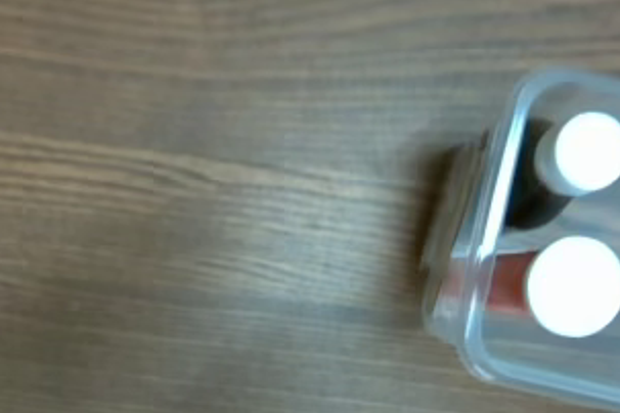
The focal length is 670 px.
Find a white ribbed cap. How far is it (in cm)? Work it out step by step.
Pixel: (578, 274)
Edge pixels: (576, 238), (576, 336)
Size in pixels = 336 − 238 = 98 px
Physical size ≈ 3.4 cm
Distance from the camera = focal length × physical size ÷ size in pixels = 670 × 3.4 ÷ 98 = 23.2 cm
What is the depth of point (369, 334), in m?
0.363
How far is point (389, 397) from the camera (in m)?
0.365
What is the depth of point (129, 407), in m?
0.352
